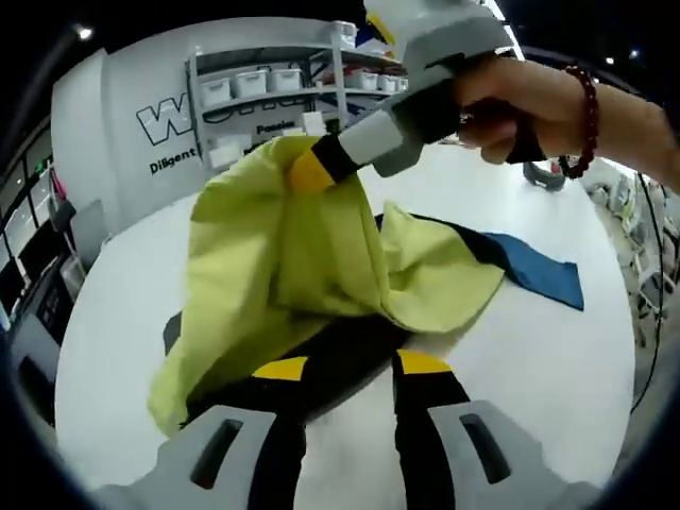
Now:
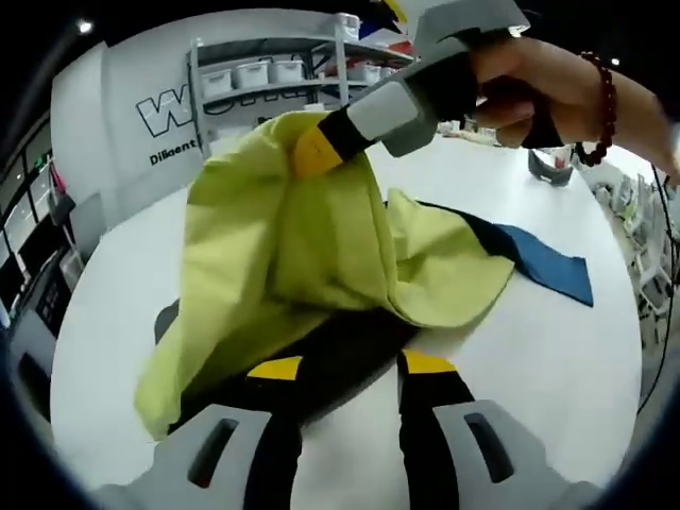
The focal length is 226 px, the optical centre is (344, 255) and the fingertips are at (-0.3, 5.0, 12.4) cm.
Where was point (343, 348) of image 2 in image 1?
[341, 351]
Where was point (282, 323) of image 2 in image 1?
[285, 329]
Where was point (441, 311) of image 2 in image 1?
[433, 317]
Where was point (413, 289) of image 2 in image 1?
[407, 297]
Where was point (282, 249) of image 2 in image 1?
[283, 262]
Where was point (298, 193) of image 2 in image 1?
[295, 210]
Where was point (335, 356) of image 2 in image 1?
[334, 359]
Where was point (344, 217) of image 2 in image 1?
[339, 233]
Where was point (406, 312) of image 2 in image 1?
[399, 319]
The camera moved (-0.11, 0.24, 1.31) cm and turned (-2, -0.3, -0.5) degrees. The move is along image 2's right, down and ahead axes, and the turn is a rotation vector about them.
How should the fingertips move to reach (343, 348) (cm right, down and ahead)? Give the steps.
Match in image 1: (341, 351)
Lens distortion: small
Corrected for the turn = (341, 351) rotated by (2, 0.3, 0.5) degrees = (341, 342)
Parallax in y = 342 − 348 = -6 px, too small to triangulate
Depth by eye ≈ 15.0 cm
Right of the camera ≈ -0.1 cm
Down from the camera ≈ 6.6 cm
Offset = (right, down, depth) − fingertips = (-0.1, 6.6, 15.0) − (-0.3, 5.0, 12.4) = (0.2, 1.6, 2.6) cm
Between the fingers? no
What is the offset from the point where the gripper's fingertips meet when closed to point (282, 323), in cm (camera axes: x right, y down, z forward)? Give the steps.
Match in image 1: (285, 329)
Lens distortion: small
Corrected for the turn = (285, 329) rotated by (2, 0.3, 0.5) degrees = (286, 320)
Parallax in x = 286 − 282 = 4 px, too small to triangulate
Depth by eye ≈ 15.7 cm
Right of the camera ≈ -4.6 cm
Down from the camera ≈ 5.0 cm
Offset = (right, down, depth) − fingertips = (-4.6, 5.0, 15.7) − (-0.3, 5.0, 12.4) = (-4.3, 0.0, 3.3) cm
Between the fingers? no
